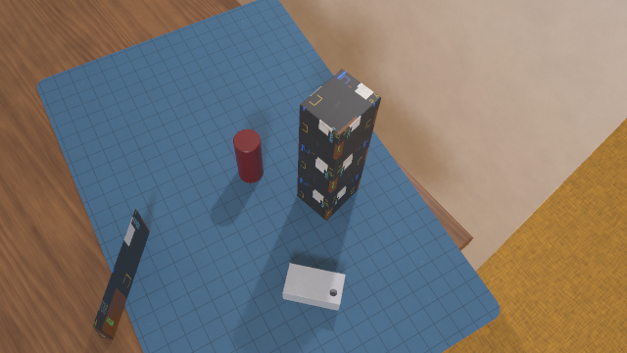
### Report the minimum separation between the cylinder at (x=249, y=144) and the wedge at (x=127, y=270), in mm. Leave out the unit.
135

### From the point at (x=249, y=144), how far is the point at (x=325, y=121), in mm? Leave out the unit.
158

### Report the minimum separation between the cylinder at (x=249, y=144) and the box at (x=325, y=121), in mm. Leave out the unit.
55

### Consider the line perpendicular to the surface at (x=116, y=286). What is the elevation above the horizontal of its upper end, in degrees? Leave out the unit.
0

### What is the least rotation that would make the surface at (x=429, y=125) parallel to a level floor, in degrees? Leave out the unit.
90

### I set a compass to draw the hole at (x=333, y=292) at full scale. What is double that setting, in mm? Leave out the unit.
9

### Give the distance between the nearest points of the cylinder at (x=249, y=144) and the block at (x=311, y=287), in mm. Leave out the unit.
131

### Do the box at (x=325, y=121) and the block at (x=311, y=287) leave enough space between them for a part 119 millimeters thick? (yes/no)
no

